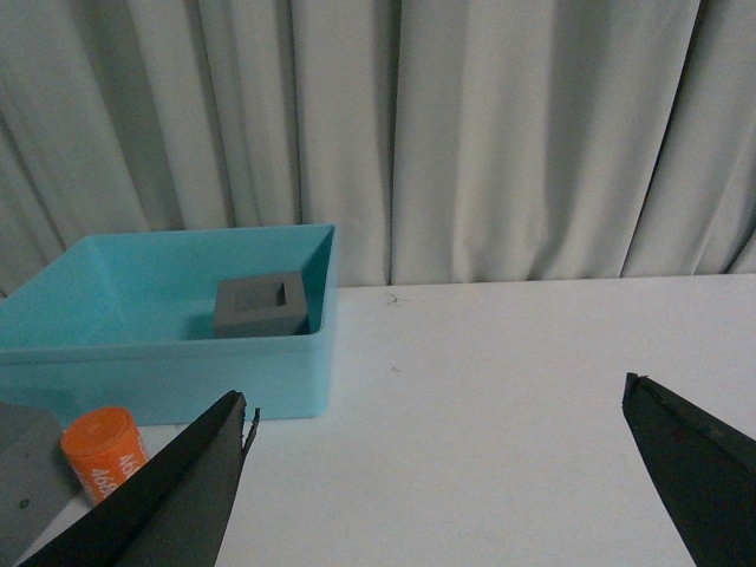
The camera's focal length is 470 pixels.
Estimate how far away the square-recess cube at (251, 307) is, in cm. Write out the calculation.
Actual size ~ 8.9 cm
Edges: (215, 312), (306, 301)
Apparent size = sqrt((306 - 215)**2 + (312 - 301)**2) = 92 px
Distance from the camera = focal length * actual size / apparent size = 470 * 8.9 / 92 = 45.5 cm
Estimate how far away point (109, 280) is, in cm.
61.0
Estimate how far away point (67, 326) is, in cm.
53.6
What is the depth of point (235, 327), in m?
0.443
